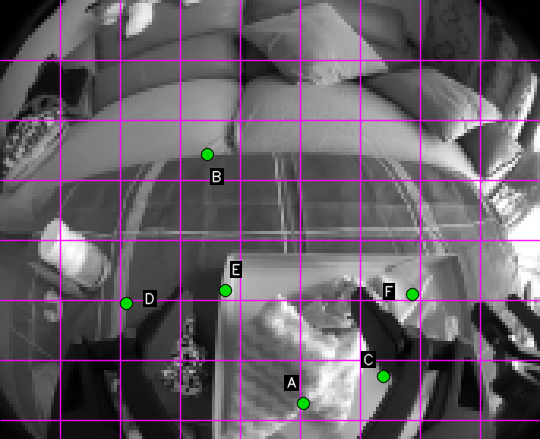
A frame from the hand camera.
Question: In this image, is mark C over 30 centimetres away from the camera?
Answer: Nope

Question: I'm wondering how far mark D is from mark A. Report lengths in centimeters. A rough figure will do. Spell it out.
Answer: Twenty-one centimetres

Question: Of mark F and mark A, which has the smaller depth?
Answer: Mark A

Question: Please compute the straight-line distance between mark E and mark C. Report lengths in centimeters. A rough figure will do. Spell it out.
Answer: Nineteen centimetres

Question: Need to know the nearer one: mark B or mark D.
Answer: Mark D

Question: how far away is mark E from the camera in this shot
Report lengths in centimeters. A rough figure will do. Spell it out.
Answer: Eighteen centimetres

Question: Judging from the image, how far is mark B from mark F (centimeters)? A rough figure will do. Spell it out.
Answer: Forty centimetres

